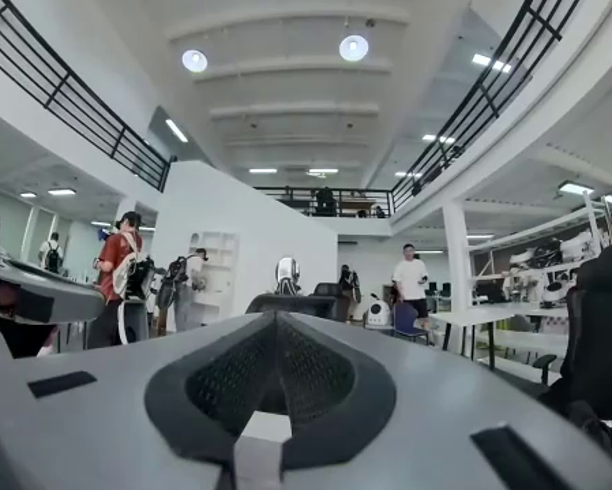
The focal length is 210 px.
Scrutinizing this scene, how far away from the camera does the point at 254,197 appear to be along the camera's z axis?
3707 millimetres

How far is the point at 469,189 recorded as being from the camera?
2353mm

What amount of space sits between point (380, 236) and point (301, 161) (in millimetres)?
4155

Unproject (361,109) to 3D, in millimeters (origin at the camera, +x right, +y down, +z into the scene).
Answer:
(1610, -3593, 4826)

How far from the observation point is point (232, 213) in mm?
3632

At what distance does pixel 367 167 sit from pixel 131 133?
6.553m

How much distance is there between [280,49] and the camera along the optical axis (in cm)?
330.1

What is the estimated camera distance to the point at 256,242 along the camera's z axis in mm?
3574

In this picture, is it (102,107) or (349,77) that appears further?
(349,77)

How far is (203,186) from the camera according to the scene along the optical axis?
145.90 inches

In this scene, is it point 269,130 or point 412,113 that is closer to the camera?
point 412,113

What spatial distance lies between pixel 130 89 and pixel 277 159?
207.30 inches

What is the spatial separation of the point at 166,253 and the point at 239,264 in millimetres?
1507

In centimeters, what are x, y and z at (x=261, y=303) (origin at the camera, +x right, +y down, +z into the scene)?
(-14.6, 19.8, 67.3)

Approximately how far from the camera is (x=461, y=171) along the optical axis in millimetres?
2364

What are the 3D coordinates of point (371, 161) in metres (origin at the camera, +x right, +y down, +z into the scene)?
(2.113, -2.564, 6.072)

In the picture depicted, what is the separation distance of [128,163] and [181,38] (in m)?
3.032

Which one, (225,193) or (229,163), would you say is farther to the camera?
(229,163)

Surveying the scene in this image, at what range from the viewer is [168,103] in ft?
11.077

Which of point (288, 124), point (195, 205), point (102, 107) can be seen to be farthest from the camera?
point (288, 124)

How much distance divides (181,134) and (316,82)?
408.4 centimetres

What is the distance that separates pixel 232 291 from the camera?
3.397 m

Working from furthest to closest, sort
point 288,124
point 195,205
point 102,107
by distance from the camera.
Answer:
point 288,124 → point 195,205 → point 102,107
